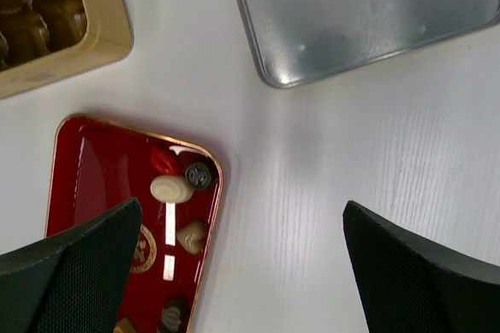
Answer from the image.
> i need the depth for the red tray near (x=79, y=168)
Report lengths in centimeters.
About 32.8 cm.
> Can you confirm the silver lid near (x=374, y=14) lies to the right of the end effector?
Yes.
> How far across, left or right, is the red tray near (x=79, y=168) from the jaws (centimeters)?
Left 16.3 cm.
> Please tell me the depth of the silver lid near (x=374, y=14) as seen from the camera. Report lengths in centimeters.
About 24.8 cm.
